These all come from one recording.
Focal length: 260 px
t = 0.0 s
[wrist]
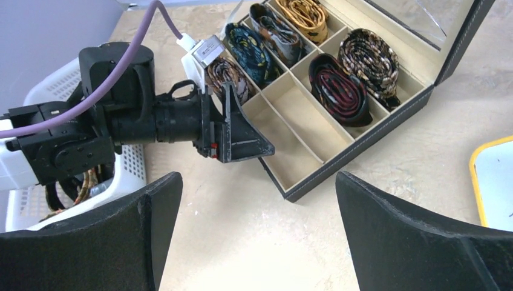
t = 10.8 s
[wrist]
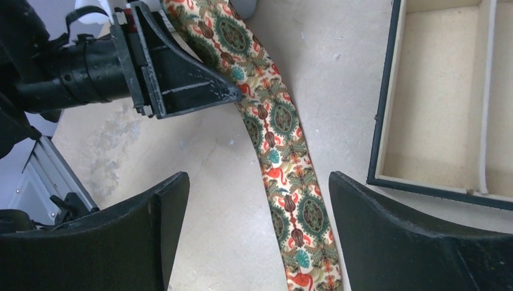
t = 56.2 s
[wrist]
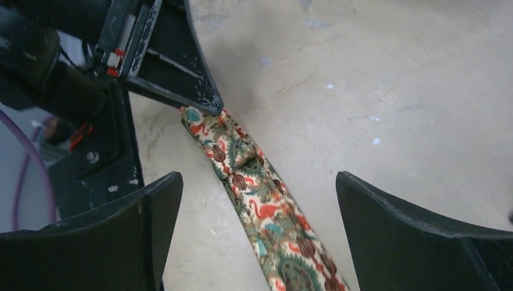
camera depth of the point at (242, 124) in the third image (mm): 276
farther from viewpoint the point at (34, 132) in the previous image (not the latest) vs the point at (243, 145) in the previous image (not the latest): point at (243, 145) in the previous image (not the latest)
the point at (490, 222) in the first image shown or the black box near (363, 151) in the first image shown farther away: black box near (363, 151) in the first image shown
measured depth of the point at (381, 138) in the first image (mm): 384
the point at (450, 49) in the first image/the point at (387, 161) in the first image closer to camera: point at (450, 49) in the first image
